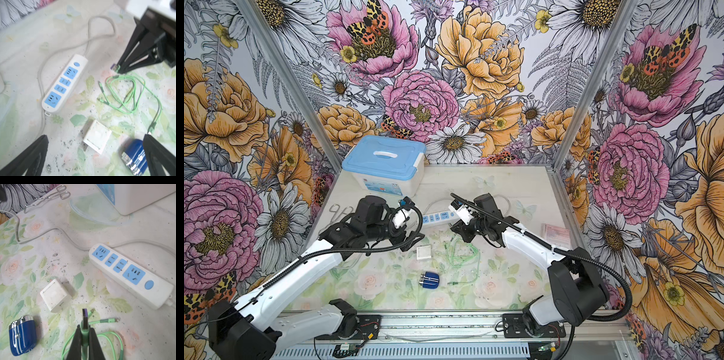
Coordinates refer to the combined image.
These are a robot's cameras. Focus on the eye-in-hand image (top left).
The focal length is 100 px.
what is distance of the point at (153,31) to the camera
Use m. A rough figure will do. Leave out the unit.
0.14
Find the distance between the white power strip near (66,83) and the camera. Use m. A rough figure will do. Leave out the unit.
0.30
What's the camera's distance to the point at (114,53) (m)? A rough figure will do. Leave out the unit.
0.37
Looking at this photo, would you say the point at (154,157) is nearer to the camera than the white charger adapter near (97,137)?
Yes.
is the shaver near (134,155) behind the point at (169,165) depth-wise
Yes.
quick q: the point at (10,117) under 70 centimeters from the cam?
Yes.
